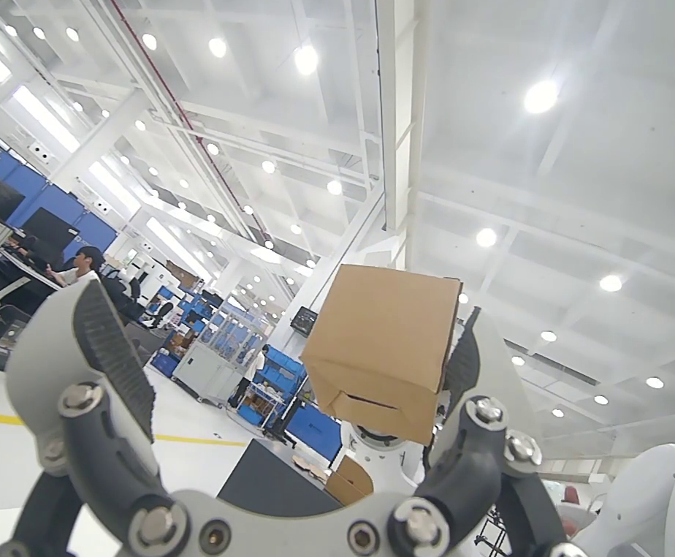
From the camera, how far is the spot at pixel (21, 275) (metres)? 2.457 m
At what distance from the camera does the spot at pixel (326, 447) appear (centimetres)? 733.4 cm
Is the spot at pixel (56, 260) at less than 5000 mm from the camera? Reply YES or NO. YES
